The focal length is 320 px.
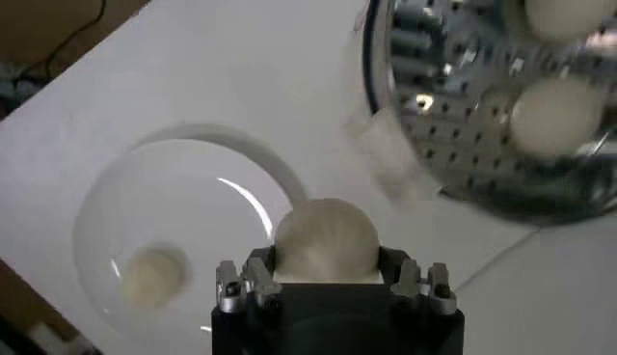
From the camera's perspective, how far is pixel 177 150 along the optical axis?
1.360 feet

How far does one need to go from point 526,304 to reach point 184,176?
1.605 ft

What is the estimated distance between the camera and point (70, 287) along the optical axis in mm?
457

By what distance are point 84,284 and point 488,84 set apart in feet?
1.859

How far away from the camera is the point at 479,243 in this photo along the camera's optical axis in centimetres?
49.8

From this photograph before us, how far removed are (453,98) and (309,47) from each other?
0.681 feet

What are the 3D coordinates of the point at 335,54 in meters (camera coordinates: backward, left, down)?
(-0.430, -0.031, -0.169)

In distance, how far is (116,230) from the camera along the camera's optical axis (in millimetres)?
440

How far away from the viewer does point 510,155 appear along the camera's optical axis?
0.327m

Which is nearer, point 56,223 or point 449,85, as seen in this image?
point 449,85

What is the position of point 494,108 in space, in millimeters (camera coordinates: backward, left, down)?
(-317, -184, -71)

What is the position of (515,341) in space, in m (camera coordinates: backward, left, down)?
(-0.382, -0.248, 0.198)

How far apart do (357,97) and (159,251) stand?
358mm

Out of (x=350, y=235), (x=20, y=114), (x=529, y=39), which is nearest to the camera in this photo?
(x=350, y=235)

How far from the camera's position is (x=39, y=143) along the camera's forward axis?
41.7 centimetres

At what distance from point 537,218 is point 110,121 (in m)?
0.500

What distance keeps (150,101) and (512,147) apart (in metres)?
0.440

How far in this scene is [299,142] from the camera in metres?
0.447

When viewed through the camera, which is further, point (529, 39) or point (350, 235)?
point (529, 39)

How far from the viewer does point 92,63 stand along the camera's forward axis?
40.6cm

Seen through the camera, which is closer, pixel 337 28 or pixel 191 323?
pixel 337 28

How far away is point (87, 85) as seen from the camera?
1.345ft

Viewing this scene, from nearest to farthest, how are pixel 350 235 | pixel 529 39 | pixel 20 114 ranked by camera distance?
pixel 350 235 < pixel 529 39 < pixel 20 114
